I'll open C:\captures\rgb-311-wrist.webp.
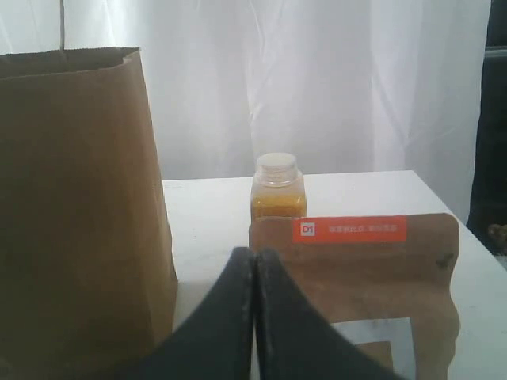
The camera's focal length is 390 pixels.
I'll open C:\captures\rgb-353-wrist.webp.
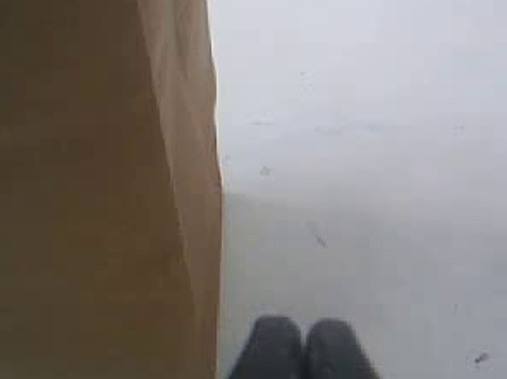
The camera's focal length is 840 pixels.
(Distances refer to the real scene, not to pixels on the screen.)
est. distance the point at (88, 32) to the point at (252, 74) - 359mm.
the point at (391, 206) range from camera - 450mm.
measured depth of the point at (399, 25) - 640mm.
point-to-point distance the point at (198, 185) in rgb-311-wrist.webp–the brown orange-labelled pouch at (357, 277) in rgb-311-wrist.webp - 541mm.
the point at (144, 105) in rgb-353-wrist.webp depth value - 254mm.
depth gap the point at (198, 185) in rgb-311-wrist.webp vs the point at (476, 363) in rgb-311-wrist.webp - 405mm.
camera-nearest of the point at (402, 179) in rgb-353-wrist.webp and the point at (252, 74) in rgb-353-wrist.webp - The point at (402, 179) in rgb-353-wrist.webp.
